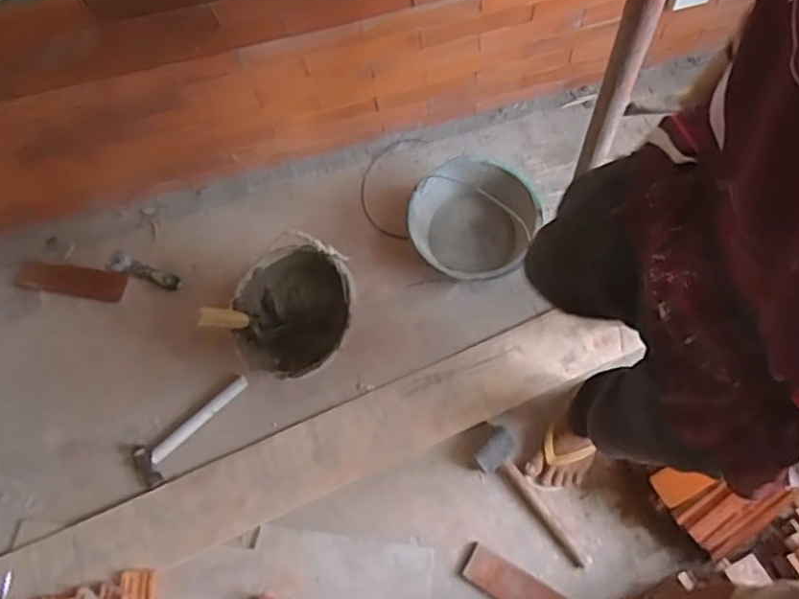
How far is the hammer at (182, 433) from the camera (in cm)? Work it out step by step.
Opposite edges: (243, 375), (141, 486)
Real size across the line of sight ≈ 30.1 cm
Size in the image = √((243 - 141)² + (486 - 375)²) = 151 px
Focal length ≈ 630 px
Distance = focal length × real size / size in the image = 630 × 30.1 / 151 = 125.6 cm
